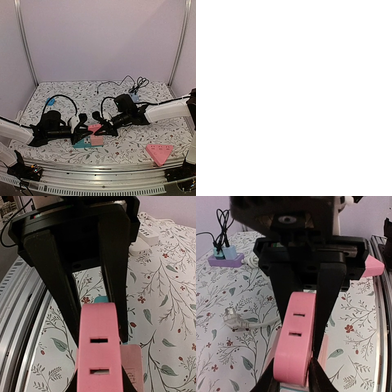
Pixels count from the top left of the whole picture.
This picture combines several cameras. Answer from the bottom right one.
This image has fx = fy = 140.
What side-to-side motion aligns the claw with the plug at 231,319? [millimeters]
Left: 121 millimeters.
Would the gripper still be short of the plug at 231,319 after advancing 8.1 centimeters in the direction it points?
Yep.
